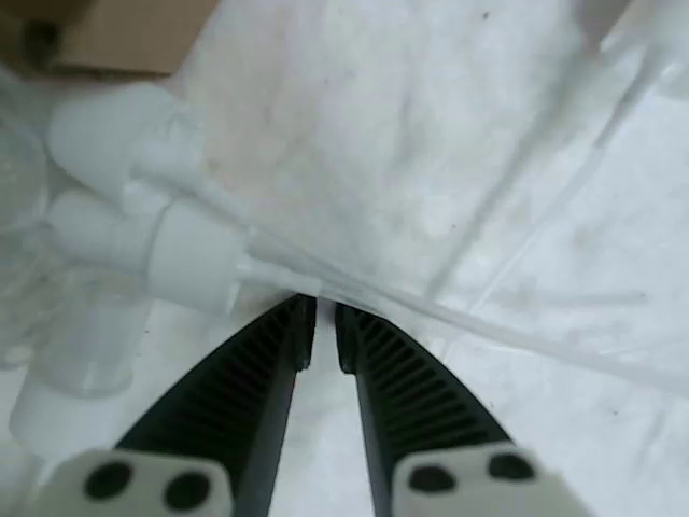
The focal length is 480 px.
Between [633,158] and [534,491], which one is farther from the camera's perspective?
[633,158]

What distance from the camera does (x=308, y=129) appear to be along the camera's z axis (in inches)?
4.49

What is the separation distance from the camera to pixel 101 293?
0.116m

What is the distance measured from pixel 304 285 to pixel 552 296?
66 mm

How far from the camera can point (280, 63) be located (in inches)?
4.31

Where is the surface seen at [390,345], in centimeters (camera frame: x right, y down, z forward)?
(0.8, 2.0, 11.2)

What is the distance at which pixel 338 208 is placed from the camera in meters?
0.120

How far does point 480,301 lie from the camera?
0.424 ft

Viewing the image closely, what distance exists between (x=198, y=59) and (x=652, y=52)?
0.103 metres

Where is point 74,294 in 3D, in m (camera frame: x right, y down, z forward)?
(-0.067, 0.009, 0.117)

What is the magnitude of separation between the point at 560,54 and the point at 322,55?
55mm

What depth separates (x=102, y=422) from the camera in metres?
0.124

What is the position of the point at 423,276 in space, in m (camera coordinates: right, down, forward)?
(0.018, 0.005, 0.127)

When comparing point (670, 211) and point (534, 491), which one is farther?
point (670, 211)

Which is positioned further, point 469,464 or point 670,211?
point 670,211

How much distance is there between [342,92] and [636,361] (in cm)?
11.0

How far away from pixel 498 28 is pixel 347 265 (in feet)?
0.215

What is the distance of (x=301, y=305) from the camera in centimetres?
12.2

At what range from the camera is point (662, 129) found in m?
0.119

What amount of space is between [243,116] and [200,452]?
0.072 meters

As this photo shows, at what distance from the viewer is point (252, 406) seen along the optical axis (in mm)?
93
